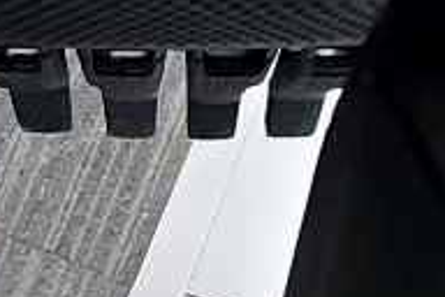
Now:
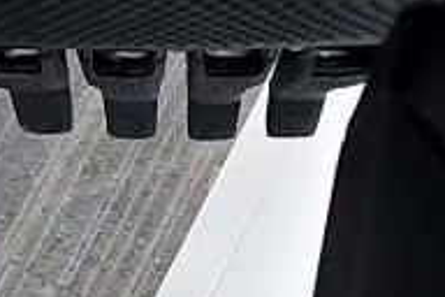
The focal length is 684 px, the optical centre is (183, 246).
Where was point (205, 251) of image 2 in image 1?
[193, 201]
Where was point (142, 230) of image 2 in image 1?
[127, 185]
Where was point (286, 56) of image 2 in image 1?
on the gripper
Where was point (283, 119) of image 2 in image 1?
on the gripper
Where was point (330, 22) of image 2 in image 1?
on the gripper
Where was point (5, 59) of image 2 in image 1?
on the gripper
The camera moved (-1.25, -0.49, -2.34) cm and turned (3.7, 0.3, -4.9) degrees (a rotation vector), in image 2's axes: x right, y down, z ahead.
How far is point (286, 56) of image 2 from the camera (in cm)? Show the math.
In image 1: it moves with the camera, so can't triangulate
Estimated depth ≈ 12.3 cm
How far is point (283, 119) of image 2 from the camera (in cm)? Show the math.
In image 1: it moves with the camera, so can't triangulate
Estimated depth ≈ 14.8 cm
